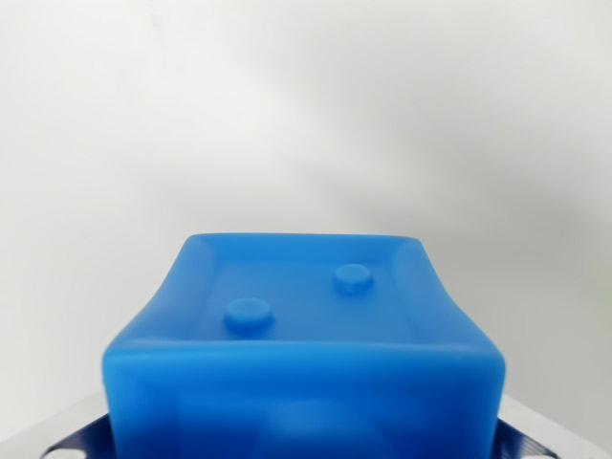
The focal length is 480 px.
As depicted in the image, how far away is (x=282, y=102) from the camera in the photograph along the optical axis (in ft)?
0.711

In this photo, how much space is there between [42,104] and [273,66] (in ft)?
0.341

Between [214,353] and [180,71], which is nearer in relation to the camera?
[214,353]

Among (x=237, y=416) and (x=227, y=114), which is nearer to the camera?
(x=237, y=416)

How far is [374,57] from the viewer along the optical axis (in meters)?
0.212

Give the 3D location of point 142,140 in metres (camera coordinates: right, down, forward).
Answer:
(-0.078, -0.041, 0.221)

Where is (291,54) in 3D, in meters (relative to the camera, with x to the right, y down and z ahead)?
(-0.010, -0.076, 0.211)

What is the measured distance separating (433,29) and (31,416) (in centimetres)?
28.0

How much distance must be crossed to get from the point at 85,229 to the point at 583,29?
0.793 feet

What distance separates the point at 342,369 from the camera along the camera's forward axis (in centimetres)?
6.9

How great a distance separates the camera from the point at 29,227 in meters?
0.232

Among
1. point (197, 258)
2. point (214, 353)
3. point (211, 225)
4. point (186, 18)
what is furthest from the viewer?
point (211, 225)

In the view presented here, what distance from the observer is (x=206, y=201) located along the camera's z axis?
229 mm

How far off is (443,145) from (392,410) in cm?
17.1

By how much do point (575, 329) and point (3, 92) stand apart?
29.4 cm

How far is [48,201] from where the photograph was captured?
0.750 feet

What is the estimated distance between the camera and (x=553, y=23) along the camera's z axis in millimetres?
208

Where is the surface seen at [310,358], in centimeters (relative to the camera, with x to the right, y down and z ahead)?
(0.0, 1.8, 6.9)

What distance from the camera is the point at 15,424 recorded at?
10.35 inches

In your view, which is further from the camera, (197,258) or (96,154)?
(96,154)

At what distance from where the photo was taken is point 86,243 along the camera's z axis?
0.769ft

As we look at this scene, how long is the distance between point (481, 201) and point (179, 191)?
0.468 feet

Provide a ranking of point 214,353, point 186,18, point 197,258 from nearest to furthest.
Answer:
point 214,353
point 197,258
point 186,18
